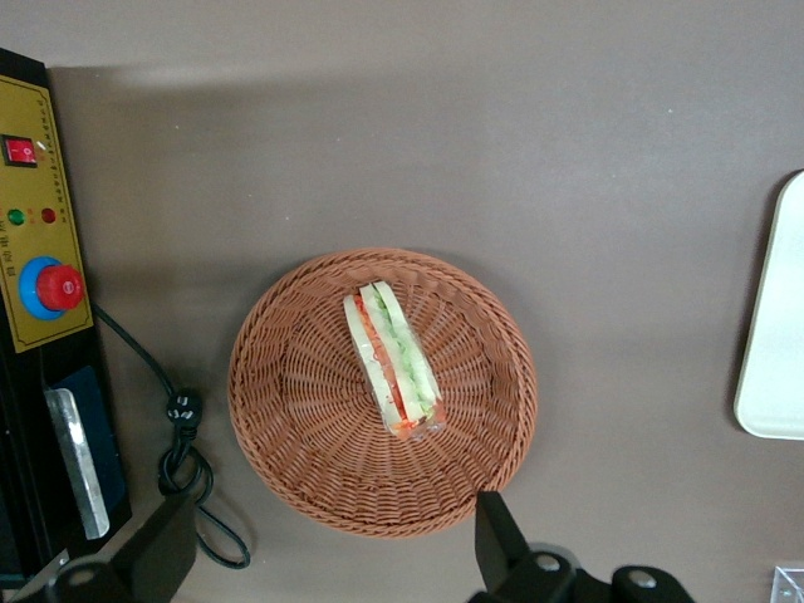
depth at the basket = 20.0 inches
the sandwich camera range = 16.0 inches
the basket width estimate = 11.4 inches
